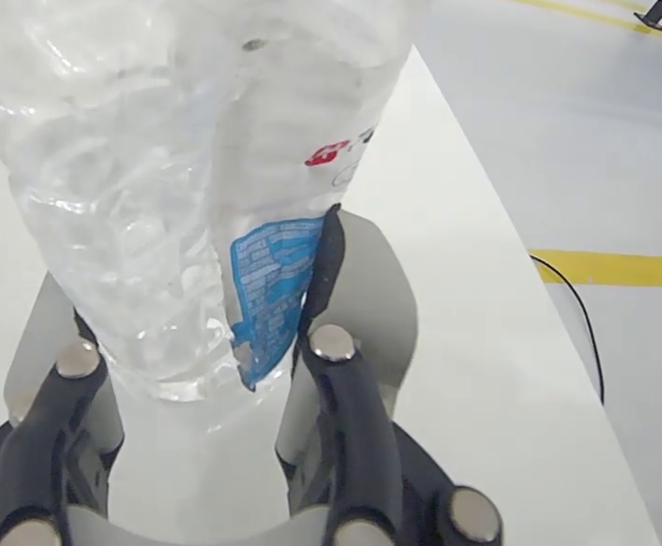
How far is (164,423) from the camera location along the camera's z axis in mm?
143

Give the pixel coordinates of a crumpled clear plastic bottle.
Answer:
(194, 61)

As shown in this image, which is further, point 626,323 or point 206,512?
point 626,323

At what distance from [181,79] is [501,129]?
63.93 inches

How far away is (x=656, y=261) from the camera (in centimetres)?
147.9

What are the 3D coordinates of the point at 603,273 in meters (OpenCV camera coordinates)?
(0.703, 0.006, 1.361)

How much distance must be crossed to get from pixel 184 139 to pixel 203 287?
30mm

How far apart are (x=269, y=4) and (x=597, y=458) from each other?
0.20m

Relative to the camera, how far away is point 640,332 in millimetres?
1300

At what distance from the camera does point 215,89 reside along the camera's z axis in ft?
0.22

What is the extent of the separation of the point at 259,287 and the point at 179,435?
0.08 meters

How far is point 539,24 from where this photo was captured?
6.710ft

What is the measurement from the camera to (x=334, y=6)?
6.8 cm

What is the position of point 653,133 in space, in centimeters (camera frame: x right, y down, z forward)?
(118.8, -51.3, 187.9)

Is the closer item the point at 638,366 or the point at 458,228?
the point at 458,228

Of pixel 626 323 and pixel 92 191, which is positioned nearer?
pixel 92 191

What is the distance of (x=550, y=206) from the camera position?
142.0 cm

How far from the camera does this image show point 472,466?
174 mm
